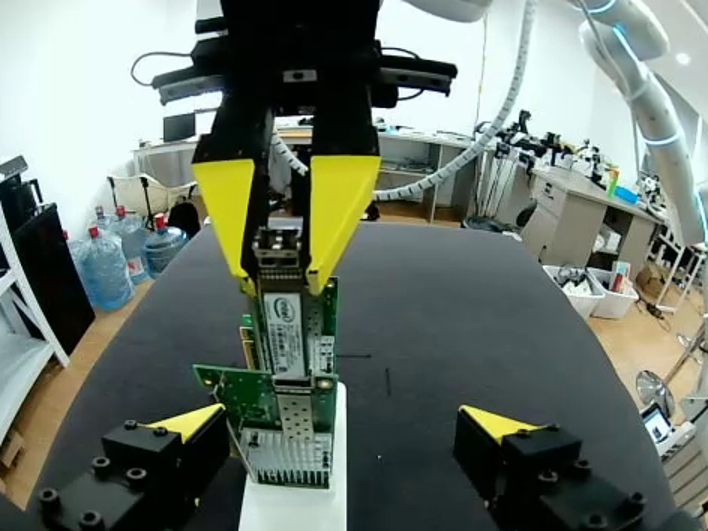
Operator: what is distance of the surface at (x=530, y=213) to the camera
Reply in plain English.
Robot: It's about 1.39 m away.
Operator: please estimate depth for the surface at (x=563, y=224)
Reply in plain English.
Robot: I'd say 1.61 m.
Operator: The surface at (x=104, y=227) nearer to the lens than the surface at (x=119, y=113)?
Robot: yep
Operator: Tell me which of the surface at (x=357, y=152) and the surface at (x=567, y=96) is more distant from the lens. Reply in plain English.
Robot: That would be the surface at (x=567, y=96).
Operator: What's the distance from my viewpoint to the surface at (x=447, y=218)? Reply in plain English.
Robot: Around 2.84 m.
Operator: how far away is the surface at (x=530, y=213) from the surface at (x=447, y=218)
Reply in plain English.
Robot: I get 1.46 m.
